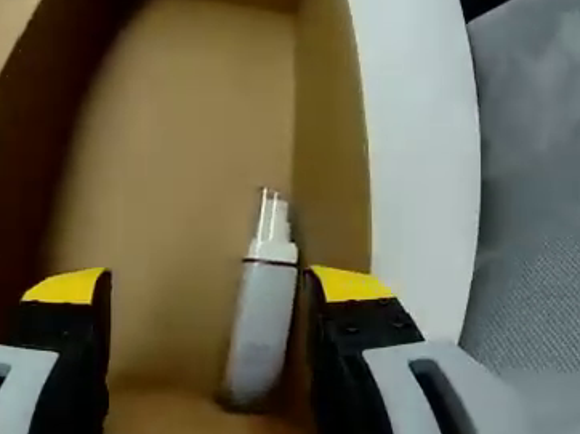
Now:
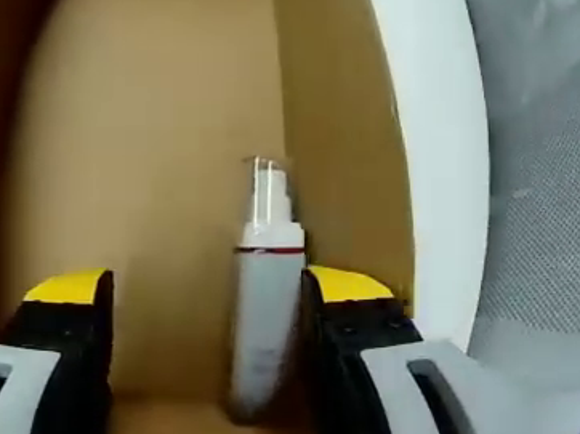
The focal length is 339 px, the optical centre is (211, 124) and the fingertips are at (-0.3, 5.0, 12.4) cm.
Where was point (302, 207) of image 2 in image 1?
[299, 232]
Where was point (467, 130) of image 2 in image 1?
[460, 181]
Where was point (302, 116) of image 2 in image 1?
[305, 158]
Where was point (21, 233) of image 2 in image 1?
[64, 236]
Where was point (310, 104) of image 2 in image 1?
[312, 149]
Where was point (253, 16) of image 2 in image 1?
[275, 72]
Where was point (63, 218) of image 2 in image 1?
[101, 227]
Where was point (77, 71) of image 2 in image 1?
[126, 107]
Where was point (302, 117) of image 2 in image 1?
[305, 159]
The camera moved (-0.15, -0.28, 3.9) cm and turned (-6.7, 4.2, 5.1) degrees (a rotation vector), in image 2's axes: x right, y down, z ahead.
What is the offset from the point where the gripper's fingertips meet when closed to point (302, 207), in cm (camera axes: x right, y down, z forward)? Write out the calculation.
Same point in image 1: (299, 232)
Lens distortion: too large to triangulate
Depth: about 15.3 cm
Right of the camera: about 4.3 cm
Down from the camera: about 3.9 cm
From the fingertips = (right, down, depth) - fingertips = (4.3, 3.9, 15.3) - (-0.3, 5.0, 12.4) = (4.6, -1.1, 2.9) cm
Between the fingers? no
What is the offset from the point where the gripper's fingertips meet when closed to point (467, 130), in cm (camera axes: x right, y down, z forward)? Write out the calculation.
Same point in image 1: (460, 181)
Lens distortion: noticeable, but triangulation still works here
Corrected for the turn = (460, 181) rotated by (6.7, -4.2, -5.1) degrees = (424, 119)
Parallax in x = 424 - 467 = -43 px
Pixels from centre = 424 - 211 = 213 px
Depth = (focal length * move right - pixels from centre * move ahead) / parallax = (339 * (-0.15) - 213 * 3.9) / (-43) = (-50.85 - 830.7) / (-43) = -881.55 / (-43) = 20.5 cm
Right of the camera: about 19.5 cm
Down from the camera: about 0.5 cm
From the fingertips = (right, down, depth) - fingertips = (19.5, 0.5, 20.5) - (-0.3, 5.0, 12.4) = (19.8, -4.5, 8.1) cm
Between the fingers? no
